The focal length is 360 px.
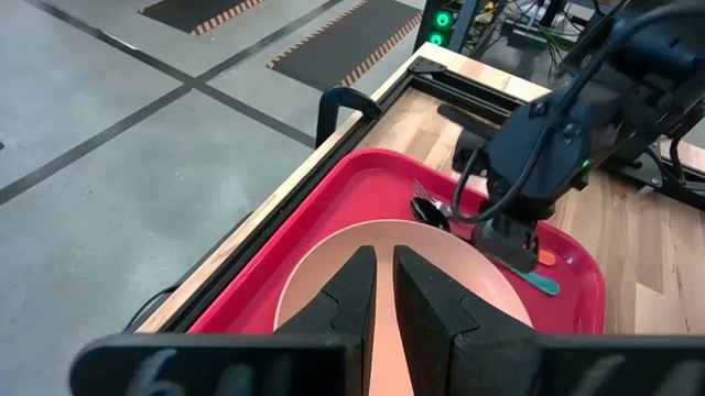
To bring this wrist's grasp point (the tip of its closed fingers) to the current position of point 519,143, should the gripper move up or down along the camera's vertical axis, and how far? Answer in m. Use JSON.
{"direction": "up", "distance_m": 0.061}

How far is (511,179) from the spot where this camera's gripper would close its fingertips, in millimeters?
193

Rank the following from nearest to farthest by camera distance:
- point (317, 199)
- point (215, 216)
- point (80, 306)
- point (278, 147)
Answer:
point (317, 199) → point (80, 306) → point (215, 216) → point (278, 147)

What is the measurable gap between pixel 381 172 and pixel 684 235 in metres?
0.450

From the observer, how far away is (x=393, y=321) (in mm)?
372

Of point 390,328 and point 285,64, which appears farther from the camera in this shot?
point 285,64

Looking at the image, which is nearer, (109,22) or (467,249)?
(467,249)

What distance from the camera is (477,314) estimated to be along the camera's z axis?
0.214 ft

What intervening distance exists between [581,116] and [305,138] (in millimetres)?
1631

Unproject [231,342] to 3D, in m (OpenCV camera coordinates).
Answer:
(-0.012, 0.014, 0.035)

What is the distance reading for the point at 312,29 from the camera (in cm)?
253.9

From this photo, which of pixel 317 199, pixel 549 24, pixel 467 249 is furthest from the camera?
pixel 549 24

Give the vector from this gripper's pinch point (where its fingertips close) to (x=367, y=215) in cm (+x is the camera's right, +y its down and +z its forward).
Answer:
(0.6, -0.1, 35.2)

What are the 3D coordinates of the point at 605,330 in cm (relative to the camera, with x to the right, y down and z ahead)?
(28.6, 14.8, 40.2)

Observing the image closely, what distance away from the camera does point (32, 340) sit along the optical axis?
1083 millimetres

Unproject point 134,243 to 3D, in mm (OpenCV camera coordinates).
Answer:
(-822, 159, 1324)

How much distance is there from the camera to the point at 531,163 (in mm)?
252

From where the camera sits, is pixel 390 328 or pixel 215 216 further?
pixel 215 216

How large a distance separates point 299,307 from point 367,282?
11.41 inches

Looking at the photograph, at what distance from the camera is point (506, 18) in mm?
2349

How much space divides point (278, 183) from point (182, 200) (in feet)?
1.309

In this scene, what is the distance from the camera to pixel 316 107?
6.445 feet

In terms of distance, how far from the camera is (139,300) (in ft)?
3.923

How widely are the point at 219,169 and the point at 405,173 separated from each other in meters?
1.290

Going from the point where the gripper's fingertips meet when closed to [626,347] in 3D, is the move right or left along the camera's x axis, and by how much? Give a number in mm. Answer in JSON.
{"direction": "right", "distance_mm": 17}

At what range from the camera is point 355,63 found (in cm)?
229.6

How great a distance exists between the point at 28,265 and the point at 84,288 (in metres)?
0.229
